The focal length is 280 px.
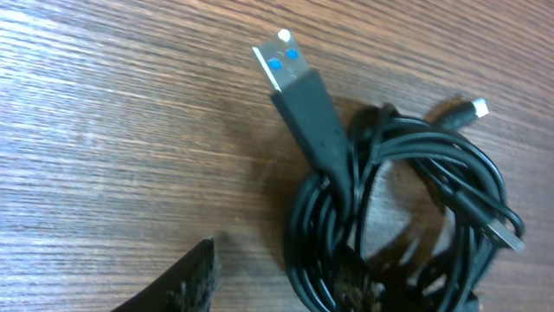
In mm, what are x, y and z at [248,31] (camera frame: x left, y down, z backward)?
(10, -44, -99)

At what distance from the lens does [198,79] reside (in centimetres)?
9.6

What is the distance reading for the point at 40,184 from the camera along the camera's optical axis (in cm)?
8.6

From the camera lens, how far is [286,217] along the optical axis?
0.366 ft

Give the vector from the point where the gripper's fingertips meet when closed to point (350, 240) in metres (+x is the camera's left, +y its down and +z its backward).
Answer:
(-0.029, -0.002, -0.012)

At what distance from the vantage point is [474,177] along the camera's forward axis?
10.9cm

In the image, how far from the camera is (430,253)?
0.448ft

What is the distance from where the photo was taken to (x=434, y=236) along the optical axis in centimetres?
13.6

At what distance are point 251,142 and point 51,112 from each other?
63mm

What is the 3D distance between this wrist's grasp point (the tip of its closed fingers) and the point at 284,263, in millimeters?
21

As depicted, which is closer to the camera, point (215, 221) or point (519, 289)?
point (215, 221)

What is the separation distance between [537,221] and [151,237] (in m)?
0.201

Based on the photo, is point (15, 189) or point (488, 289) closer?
point (15, 189)

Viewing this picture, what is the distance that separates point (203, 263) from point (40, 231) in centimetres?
5.5

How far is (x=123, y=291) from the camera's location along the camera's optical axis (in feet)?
0.319

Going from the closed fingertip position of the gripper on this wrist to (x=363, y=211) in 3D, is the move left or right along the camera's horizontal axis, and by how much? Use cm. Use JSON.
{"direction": "right", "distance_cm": 3.2}

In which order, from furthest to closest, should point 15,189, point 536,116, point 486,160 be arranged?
point 536,116, point 486,160, point 15,189

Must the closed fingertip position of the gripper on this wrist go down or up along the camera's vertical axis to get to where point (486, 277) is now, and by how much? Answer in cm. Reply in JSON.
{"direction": "down", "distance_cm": 3.2}

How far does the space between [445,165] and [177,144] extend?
0.331 feet

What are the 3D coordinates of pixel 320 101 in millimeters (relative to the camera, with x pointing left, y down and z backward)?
(-12, -15, -77)

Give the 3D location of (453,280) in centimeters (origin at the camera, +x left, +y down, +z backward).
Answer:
(-7.2, 5.0, -11.3)

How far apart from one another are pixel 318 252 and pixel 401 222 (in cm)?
5.1

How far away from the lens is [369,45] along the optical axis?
0.113 meters

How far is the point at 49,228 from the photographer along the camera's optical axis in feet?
0.290

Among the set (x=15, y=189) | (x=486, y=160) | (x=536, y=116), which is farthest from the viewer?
(x=536, y=116)
